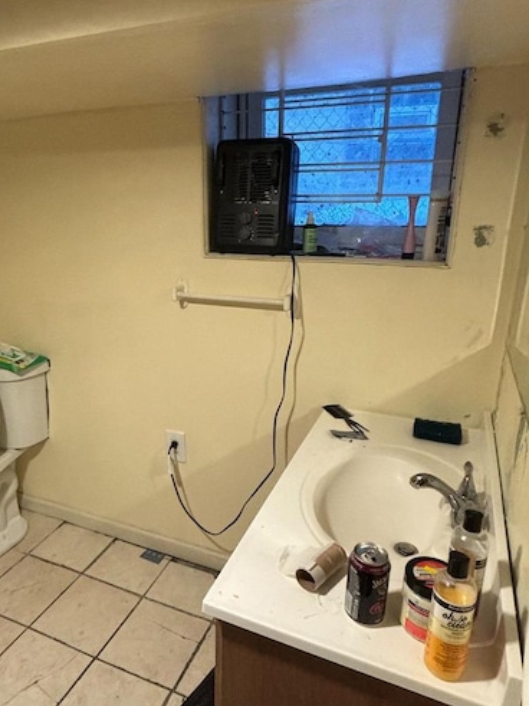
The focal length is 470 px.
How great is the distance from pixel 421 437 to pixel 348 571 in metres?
0.67

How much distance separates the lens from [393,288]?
4.69 feet

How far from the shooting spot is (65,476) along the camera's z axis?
2.09 metres

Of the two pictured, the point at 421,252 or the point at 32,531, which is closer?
the point at 421,252

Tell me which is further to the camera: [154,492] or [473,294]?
[154,492]

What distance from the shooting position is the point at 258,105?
1552 millimetres

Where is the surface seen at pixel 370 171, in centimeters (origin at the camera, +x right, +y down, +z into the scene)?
(31, -55, 148)

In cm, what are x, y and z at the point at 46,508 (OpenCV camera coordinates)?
(-108, 76, 218)

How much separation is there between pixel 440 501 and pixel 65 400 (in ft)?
4.98

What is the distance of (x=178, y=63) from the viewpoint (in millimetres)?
1069

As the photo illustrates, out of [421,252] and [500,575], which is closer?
[500,575]

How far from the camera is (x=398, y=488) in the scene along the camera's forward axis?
125 cm

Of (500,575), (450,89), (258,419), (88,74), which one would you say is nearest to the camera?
(500,575)

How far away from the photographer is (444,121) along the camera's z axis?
137cm

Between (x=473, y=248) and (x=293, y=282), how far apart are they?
1.66ft

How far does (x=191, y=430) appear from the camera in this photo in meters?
1.80

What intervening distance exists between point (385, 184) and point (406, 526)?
976 mm

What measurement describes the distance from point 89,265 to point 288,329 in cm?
80

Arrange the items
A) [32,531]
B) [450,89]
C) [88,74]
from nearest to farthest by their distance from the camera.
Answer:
[88,74] → [450,89] → [32,531]

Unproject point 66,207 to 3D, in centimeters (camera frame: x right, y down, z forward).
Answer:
(-75, -54, 168)

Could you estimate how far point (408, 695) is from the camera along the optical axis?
74cm

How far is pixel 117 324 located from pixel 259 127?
0.87 m

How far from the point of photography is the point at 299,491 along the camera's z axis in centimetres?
111
